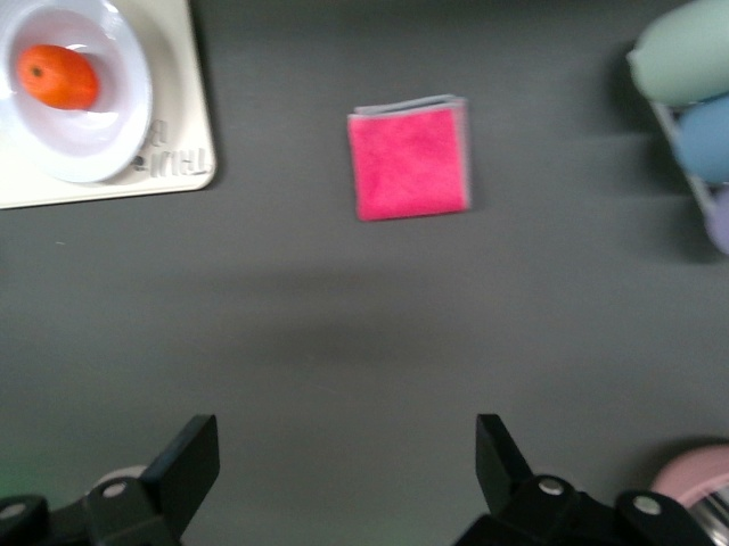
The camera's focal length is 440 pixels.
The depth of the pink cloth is 46.8 cm.
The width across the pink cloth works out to 12.4 cm.
